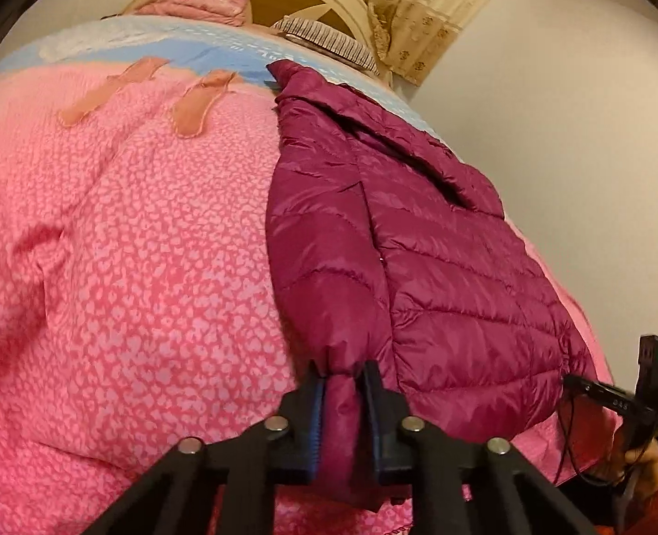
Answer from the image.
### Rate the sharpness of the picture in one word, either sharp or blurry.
Sharp

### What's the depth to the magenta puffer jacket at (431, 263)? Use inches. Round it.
7 inches

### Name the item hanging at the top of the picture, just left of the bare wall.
A cream patterned curtain

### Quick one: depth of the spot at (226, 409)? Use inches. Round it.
4 inches

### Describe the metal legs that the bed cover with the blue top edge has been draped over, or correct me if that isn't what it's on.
No metal legs are visible; the cover is spread over a bed.

